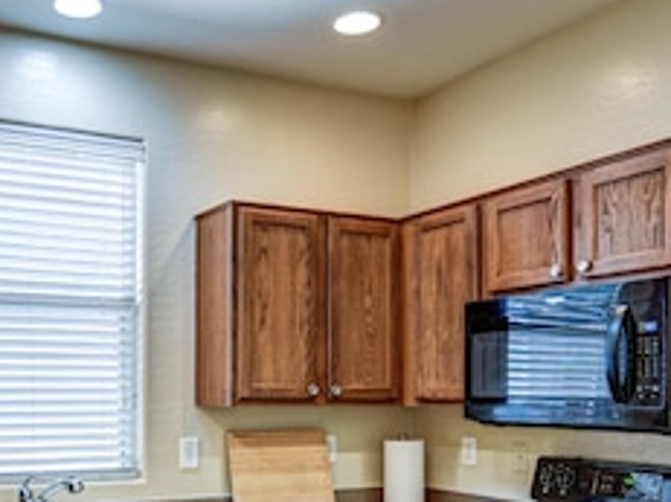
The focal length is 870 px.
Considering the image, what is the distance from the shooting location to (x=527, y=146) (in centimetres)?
366

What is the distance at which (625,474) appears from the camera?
9.98ft

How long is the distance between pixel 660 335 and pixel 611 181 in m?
0.56

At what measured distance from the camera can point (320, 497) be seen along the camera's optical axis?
3.58 metres

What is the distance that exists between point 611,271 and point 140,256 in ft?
5.54

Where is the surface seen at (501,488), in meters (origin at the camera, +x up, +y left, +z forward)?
(-0.98, -0.66, 3.58)

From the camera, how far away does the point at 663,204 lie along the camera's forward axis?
9.09 feet

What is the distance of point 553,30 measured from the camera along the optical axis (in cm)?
359

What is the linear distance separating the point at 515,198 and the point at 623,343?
0.77m

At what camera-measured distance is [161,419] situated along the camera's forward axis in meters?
3.32

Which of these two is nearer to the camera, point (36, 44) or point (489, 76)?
point (36, 44)

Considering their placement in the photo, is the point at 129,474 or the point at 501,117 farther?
the point at 501,117

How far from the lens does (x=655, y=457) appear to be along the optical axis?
3055 mm

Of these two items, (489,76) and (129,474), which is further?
(489,76)

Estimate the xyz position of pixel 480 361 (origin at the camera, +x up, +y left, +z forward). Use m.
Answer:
(-0.42, -0.51, 3.28)

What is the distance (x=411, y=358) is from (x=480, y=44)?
1.25 m

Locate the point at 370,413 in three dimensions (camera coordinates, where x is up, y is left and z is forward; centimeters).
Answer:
(-74, -14, 389)

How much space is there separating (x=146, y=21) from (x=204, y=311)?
1.10 metres

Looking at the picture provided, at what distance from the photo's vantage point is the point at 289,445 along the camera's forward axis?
359cm

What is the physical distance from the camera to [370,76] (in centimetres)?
396

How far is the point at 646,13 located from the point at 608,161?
612 millimetres
